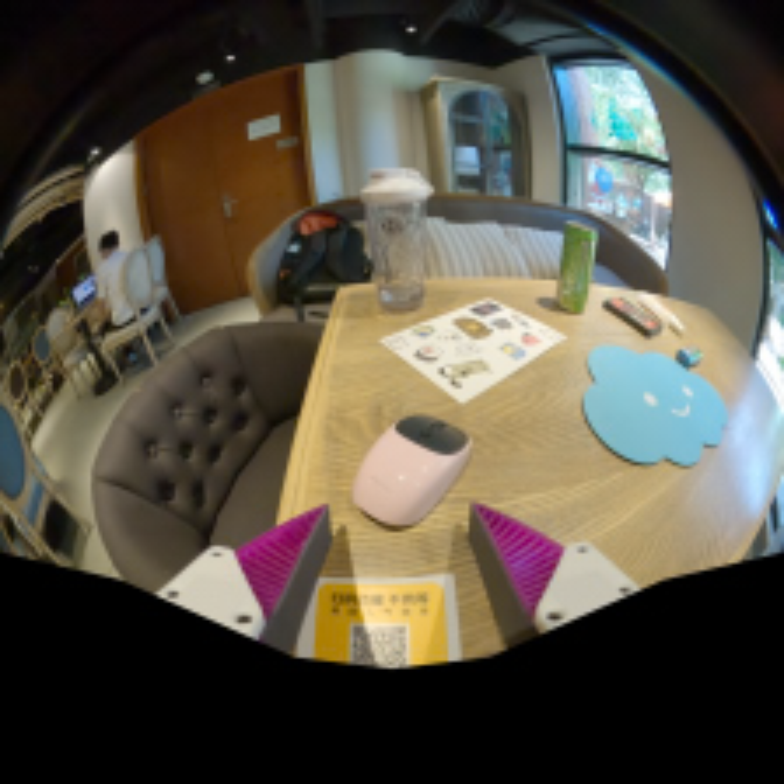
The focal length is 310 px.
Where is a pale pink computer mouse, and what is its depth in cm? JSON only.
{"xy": [411, 470], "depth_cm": 20.7}
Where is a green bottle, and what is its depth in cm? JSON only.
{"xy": [579, 253], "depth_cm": 37.0}
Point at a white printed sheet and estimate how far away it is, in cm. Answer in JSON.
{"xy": [470, 348], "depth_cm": 36.6}
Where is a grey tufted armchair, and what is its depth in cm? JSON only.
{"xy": [194, 460], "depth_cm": 48.2}
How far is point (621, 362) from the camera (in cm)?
32.6
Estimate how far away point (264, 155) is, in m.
1.997
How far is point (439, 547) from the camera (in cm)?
18.9
